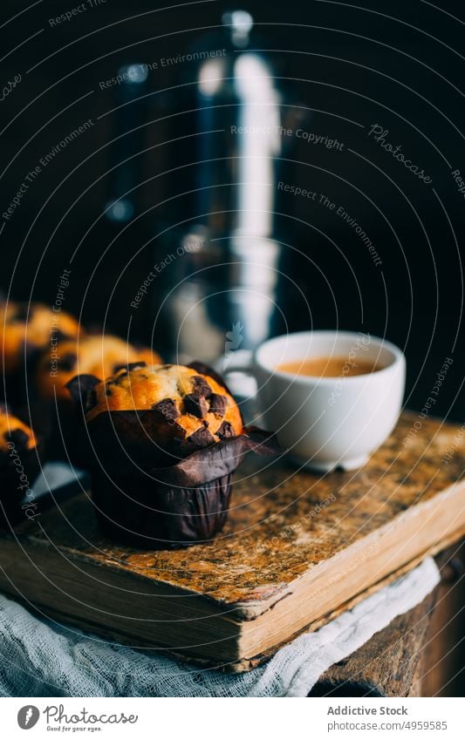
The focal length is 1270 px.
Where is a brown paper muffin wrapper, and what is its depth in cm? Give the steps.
Position in the image: (168, 490)
Endpoints: (95, 505), (276, 451)
Apparent size = √((276 - 95)² + (505 - 451)²) = 189 px
Actual size ≈ 8.0 cm
Depth = focal length × actual size / apparent size = 1270 × 8.0 / 189 = 53.8 cm
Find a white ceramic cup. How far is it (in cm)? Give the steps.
Position in the image: (329, 401)
Endpoints: (228, 370), (399, 411)
Apparent size = √((399 - 228)² + (411 - 370)²) = 176 px
Actual size ≈ 8.5 cm
Depth = focal length × actual size / apparent size = 1270 × 8.5 / 176 = 61.3 cm
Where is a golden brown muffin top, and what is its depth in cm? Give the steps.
Position in the image: (172, 402)
Endpoints: (95, 386), (240, 417)
Apparent size = √((240 - 95)² + (417 - 386)²) = 148 px
Actual size ≈ 6.3 cm
Depth = focal length × actual size / apparent size = 1270 × 6.3 / 148 = 54.1 cm
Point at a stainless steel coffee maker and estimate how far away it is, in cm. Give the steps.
Position in the image: (225, 201)
Endpoints: (212, 361), (241, 10)
Apparent size = √((241 - 212)² + (361 - 10)²) = 352 px
Actual size ≈ 21.5 cm
Depth = focal length × actual size / apparent size = 1270 × 21.5 / 352 = 77.6 cm
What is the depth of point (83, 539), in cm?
55.1
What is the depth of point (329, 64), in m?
0.982
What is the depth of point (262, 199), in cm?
76.8
